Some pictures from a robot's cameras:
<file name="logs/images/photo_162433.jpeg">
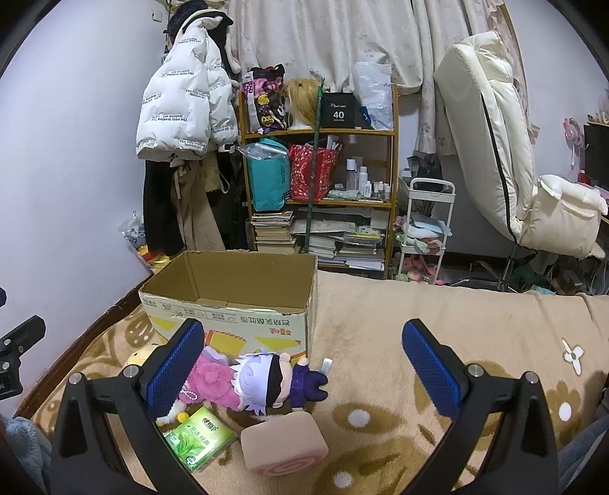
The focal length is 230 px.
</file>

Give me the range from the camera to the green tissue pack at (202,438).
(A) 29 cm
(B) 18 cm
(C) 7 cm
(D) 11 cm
B
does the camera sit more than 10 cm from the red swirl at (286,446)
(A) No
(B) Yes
B
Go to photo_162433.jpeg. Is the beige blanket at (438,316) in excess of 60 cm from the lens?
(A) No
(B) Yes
A
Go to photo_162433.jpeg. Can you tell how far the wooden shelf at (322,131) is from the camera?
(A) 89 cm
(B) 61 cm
A
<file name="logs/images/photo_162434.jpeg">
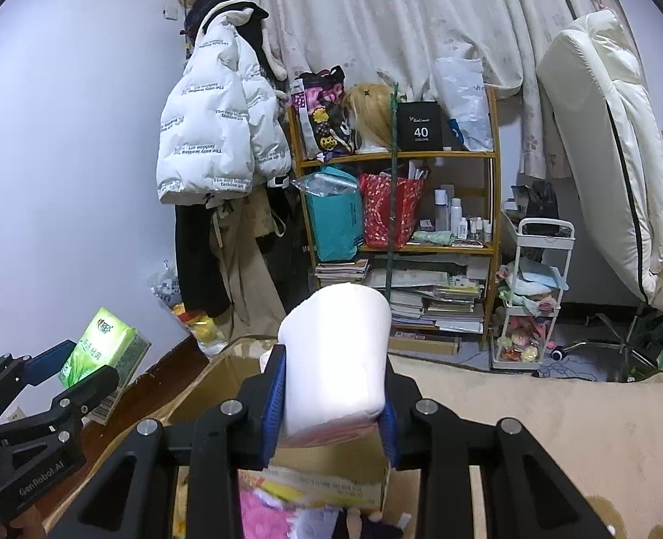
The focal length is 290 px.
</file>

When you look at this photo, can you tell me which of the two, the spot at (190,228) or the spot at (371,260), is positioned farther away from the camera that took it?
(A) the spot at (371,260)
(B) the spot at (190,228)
A
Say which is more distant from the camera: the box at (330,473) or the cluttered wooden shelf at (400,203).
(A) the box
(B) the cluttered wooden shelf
B
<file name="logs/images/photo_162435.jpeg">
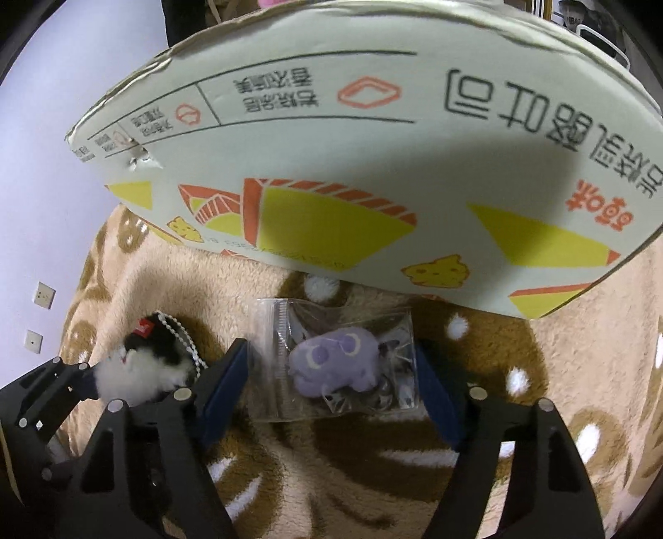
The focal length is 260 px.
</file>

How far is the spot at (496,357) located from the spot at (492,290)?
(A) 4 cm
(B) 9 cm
A
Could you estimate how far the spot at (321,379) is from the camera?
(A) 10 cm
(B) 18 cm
A
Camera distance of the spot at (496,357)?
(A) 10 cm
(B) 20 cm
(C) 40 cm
A
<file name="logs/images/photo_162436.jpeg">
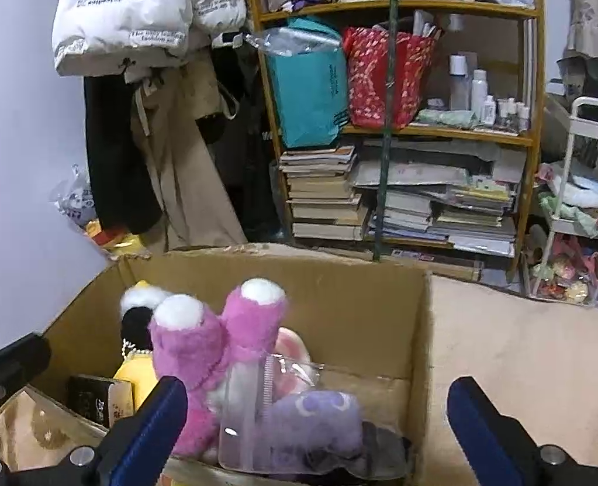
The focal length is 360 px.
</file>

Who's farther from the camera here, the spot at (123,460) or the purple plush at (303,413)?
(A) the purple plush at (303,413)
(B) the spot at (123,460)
A
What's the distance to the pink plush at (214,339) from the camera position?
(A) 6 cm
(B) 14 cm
B
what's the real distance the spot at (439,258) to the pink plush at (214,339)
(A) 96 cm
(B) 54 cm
A
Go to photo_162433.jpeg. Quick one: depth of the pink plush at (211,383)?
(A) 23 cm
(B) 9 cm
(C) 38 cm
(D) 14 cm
A
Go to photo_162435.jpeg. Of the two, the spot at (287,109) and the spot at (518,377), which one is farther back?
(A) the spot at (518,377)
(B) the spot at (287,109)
A
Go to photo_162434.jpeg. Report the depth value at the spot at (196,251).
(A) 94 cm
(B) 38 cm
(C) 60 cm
A
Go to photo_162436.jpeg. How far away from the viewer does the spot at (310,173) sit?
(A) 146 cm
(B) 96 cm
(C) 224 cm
B
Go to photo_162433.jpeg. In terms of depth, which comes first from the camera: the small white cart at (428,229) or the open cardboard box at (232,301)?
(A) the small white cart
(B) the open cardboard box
B
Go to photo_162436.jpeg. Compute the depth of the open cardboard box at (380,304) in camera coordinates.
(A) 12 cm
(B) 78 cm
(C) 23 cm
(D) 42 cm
C
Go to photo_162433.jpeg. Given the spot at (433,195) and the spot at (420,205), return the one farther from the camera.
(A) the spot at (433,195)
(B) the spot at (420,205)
B
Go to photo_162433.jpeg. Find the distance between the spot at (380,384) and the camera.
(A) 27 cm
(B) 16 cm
A
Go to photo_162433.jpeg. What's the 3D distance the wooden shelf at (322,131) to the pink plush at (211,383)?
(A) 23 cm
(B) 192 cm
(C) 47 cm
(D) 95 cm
D
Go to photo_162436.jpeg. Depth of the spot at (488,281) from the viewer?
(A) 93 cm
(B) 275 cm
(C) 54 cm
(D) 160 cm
A
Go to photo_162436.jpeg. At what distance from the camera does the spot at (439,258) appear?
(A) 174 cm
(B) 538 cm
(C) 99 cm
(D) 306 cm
C
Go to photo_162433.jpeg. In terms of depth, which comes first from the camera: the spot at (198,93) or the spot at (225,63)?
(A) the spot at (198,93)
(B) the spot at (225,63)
A
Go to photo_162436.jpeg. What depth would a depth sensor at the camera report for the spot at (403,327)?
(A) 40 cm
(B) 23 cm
B
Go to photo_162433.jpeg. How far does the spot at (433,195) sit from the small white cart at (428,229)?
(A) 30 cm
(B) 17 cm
B
